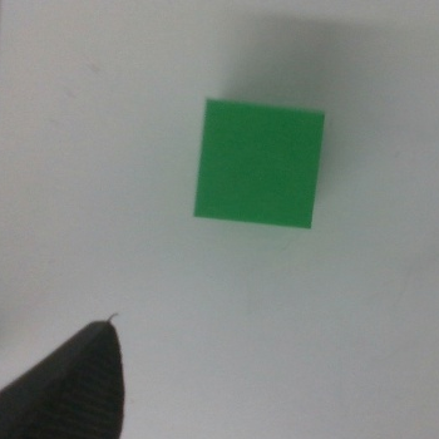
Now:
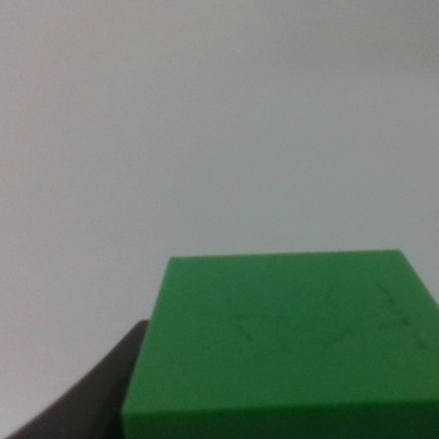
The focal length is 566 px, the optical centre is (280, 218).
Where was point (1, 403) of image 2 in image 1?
[201, 274]
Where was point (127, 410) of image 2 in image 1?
on the gripper
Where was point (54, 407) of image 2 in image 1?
on the gripper
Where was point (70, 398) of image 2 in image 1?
on the gripper
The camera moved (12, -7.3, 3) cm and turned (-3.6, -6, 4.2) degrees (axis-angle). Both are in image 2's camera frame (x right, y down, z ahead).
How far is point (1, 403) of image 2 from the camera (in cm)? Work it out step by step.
Same point in image 1: (201, 274)
Lens distortion: small
Corrected for the turn = (201, 274) rotated by (3.6, 6, -4.2) degrees = (264, 241)
Parallax in x = 264 - 1 = 263 px
Pixels from centre = 264 - 280 = -16 px
Depth = (focal length * move right - pixels from centre * move ahead) / parallax = (566 * 12 - (-16) * 3) / 263 = (6792 - (-48)) / 263 = 6840 / 263 = 26.0 cm
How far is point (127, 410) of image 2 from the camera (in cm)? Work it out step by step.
Same point in image 1: it moves with the camera, so can't triangulate
Depth: about 7.7 cm
